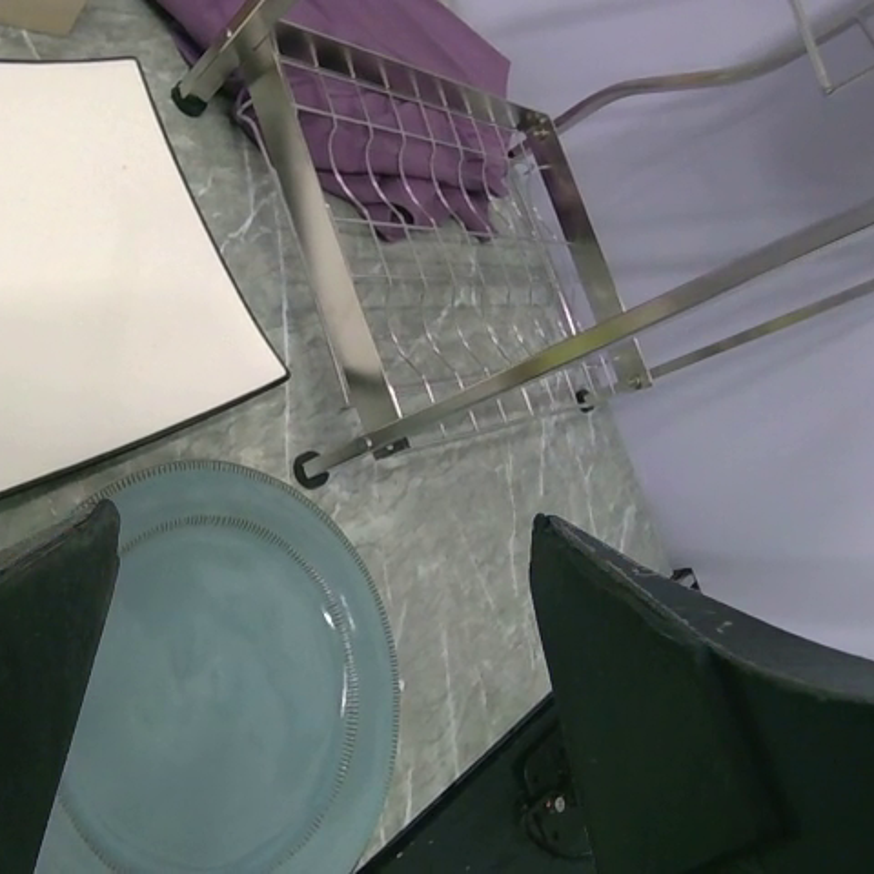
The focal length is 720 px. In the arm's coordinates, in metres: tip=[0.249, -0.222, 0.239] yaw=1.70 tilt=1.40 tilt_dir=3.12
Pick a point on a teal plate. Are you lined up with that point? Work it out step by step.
Teal plate: pixel (233, 745)
Where the gripper would land if it went straight down: (1, 649)
Gap right in the picture ≈ 0.116 m
Gap up in the picture ≈ -0.029 m
Picture right, in the arm's axes = (cos(yaw), sin(yaw)) = (cos(1.70), sin(1.70)) = (-0.129, 0.992)
Picture up, in the arm's axes = (-sin(yaw), cos(yaw)) = (-0.992, -0.129)
Move = gap right × picture right + gap up × picture up = 0.116 × (-0.129, 0.992) + (-0.029) × (-0.992, -0.129) = (0.014, 0.119) m
Target = tip + move = (0.249, -0.222) + (0.014, 0.119) = (0.263, -0.103) m
Distance to move = √(0.014² + 0.119²) = 0.120 m
Lined up (within 0.02 m)? 0.120 ≥ 0.02, so no
